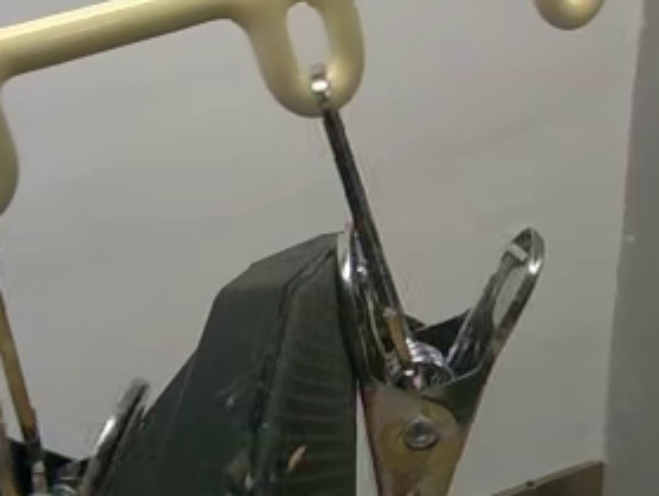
Question: how far away is the spot at pixel 367,362 from the camera in this shot
A rough figure will do.
Answer: The camera is 4 in from the spot at pixel 367,362.

Question: Estimate depth: the spot at pixel 341,376. A rough figure will do.
Answer: I'd estimate 4 in.

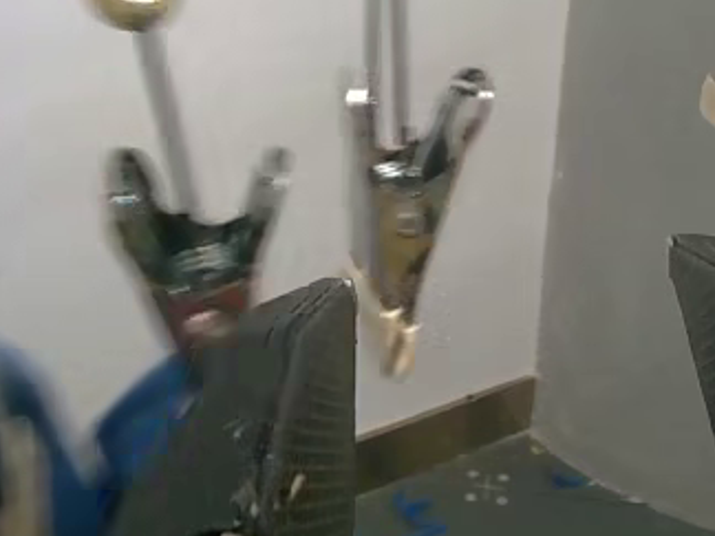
Question: how far away is the spot at pixel 347,435 from the camera in this shot
A rough figure will do.
Answer: The camera is 4 in from the spot at pixel 347,435.

Question: Estimate depth: the spot at pixel 248,413. A rough figure will do.
Answer: I'd estimate 3 in.

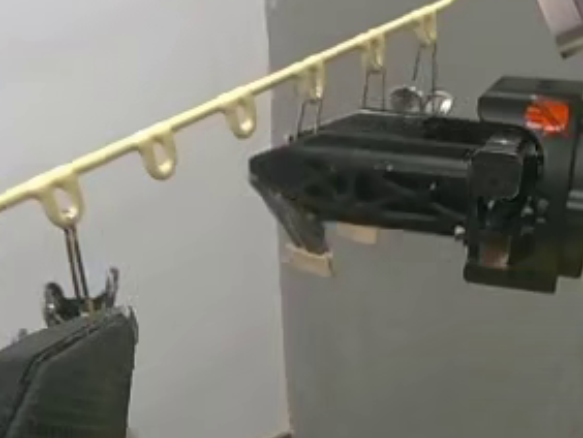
Question: how far away is the spot at pixel 559,162 from the camera in this shot
A rough figure will do.
Answer: The camera is 8 in from the spot at pixel 559,162.

Question: Estimate depth: the spot at pixel 54,389. A rough figure will do.
Answer: I'd estimate 3 in.

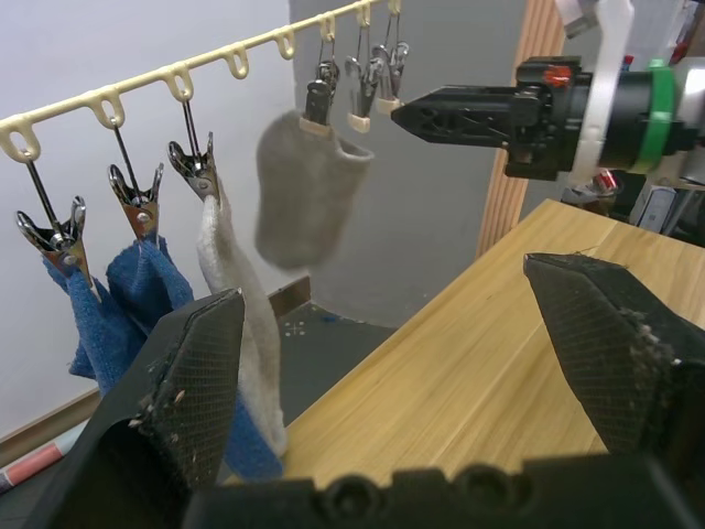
Question: how far away is the spot at pixel 626,393 from the camera in this shot
A rough figure will do.
Answer: The camera is 3 in from the spot at pixel 626,393.

Question: Estimate depth: the spot at pixel 435,435. A rough figure will do.
Answer: I'd estimate 13 in.

